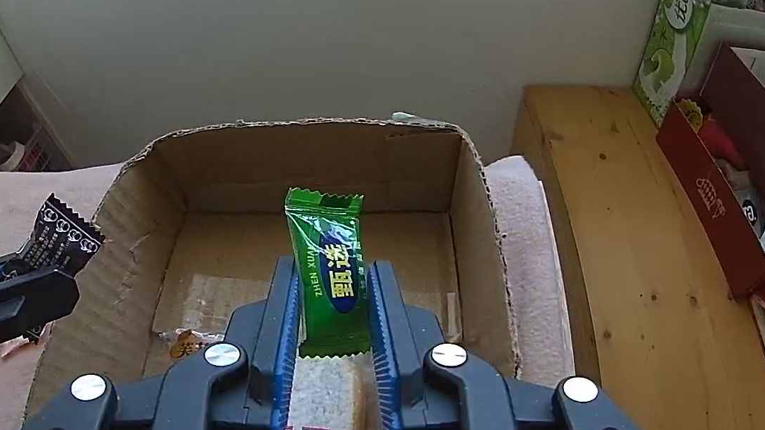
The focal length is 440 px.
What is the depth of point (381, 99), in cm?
72.7
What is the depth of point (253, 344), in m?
0.085
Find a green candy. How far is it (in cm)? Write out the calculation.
Location: (320, 221)
Endpoints: (322, 193), (331, 355)
Apparent size = √((331 - 322)² + (355 - 193)²) = 162 px
Actual size ≈ 4.6 cm
Depth = focal length · actual size / apparent size = 440 · 4.6 / 162 = 12.5 cm
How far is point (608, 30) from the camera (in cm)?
57.4
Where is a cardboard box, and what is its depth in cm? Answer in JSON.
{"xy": [686, 35], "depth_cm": 45.6}
